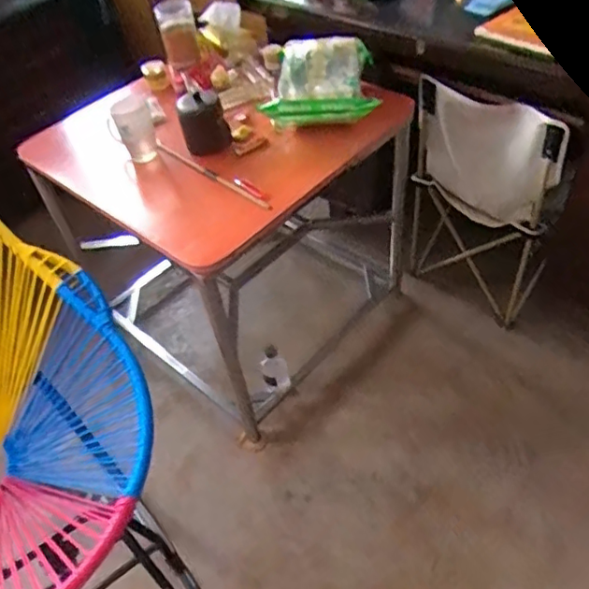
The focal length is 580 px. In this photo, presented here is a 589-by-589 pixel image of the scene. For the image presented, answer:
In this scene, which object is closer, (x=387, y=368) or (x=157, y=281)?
(x=387, y=368)

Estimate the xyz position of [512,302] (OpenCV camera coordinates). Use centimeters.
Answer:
(60.0, 2.2, 160.3)

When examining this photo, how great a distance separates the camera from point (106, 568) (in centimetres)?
114.3

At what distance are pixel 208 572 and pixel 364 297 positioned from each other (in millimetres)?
847

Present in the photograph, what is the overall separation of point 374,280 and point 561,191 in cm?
57.8

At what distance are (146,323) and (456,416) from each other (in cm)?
96.7

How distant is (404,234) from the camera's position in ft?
5.35

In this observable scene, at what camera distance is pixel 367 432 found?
4.654 ft

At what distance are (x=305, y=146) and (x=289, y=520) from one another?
84.5 centimetres

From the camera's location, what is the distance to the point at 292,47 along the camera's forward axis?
124.8 cm

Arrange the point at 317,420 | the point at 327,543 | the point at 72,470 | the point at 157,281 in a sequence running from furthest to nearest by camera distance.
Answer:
the point at 157,281
the point at 317,420
the point at 327,543
the point at 72,470

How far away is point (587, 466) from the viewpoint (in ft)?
4.41

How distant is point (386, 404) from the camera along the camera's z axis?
1462mm

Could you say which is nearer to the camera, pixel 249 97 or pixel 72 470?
pixel 72 470

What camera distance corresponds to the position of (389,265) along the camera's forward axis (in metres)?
1.69

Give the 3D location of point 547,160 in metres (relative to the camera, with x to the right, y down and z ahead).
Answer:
(0.539, -0.286, 1.241)

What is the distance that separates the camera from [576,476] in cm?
132.7

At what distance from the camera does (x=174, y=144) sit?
1.40 meters

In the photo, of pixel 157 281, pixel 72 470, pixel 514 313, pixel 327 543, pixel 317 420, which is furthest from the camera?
pixel 157 281

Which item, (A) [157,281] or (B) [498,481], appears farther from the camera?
(A) [157,281]

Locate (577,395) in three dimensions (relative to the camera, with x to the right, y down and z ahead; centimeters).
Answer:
(76.2, 27.1, 157.0)

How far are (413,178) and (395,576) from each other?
939mm

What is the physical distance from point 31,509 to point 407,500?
0.79 m
